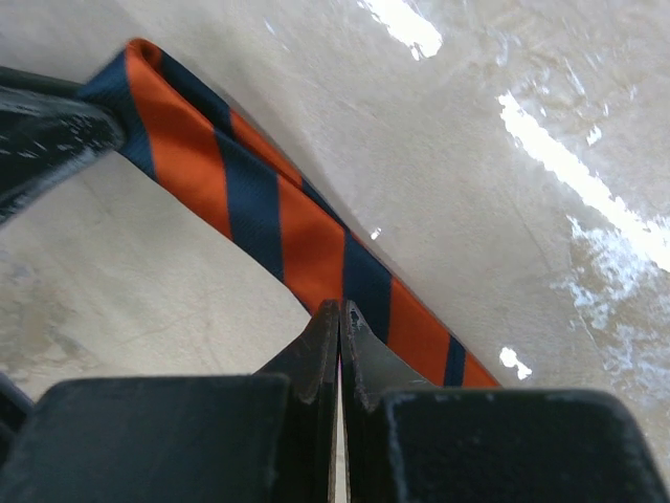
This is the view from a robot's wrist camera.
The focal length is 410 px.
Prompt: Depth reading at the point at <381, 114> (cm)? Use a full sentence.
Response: Measured from the camera, the point at <381, 114> is 15.0 cm away.

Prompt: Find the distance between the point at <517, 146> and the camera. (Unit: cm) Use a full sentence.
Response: The camera sees the point at <517, 146> at a depth of 14.1 cm.

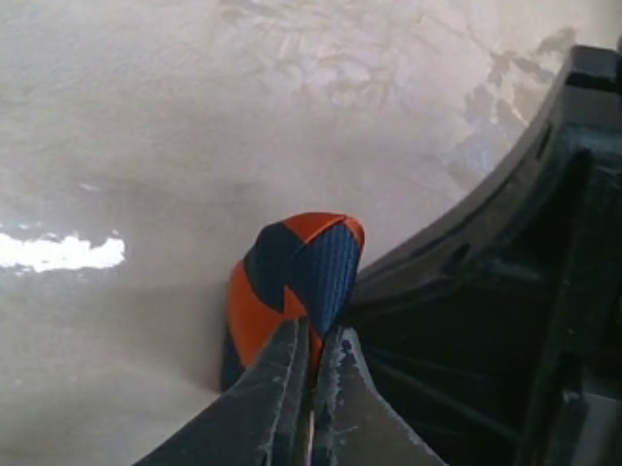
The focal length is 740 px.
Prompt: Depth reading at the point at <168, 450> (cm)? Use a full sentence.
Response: Measured from the camera, the point at <168, 450> is 8.7 cm away.

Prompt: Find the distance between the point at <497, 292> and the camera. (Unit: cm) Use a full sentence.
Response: The camera sees the point at <497, 292> at a depth of 15.3 cm.

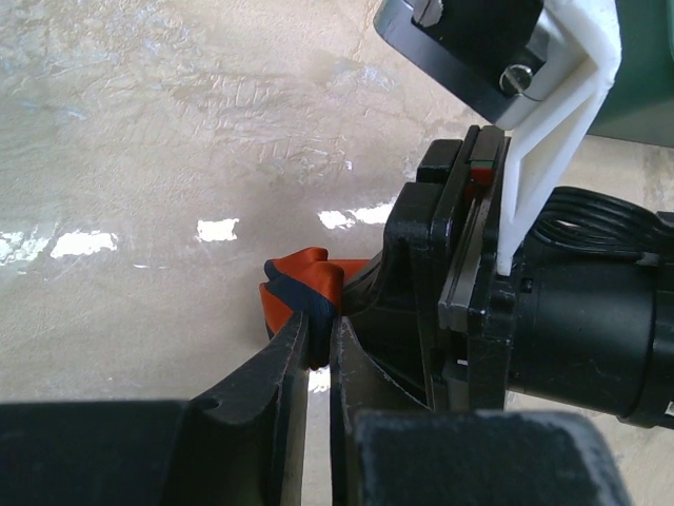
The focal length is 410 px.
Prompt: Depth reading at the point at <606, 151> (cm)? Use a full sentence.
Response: Measured from the camera, the point at <606, 151> is 30.7 cm away.

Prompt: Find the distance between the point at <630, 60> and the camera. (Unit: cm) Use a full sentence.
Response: The camera sees the point at <630, 60> at a depth of 23.3 cm.

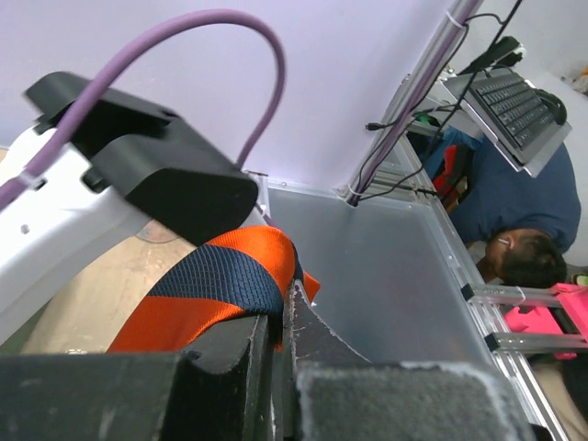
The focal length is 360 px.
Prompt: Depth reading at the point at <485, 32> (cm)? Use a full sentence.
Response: Measured from the camera, the point at <485, 32> is 198.4 cm away.

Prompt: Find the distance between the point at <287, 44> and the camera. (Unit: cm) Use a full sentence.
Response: The camera sees the point at <287, 44> at a depth of 60.0 cm.

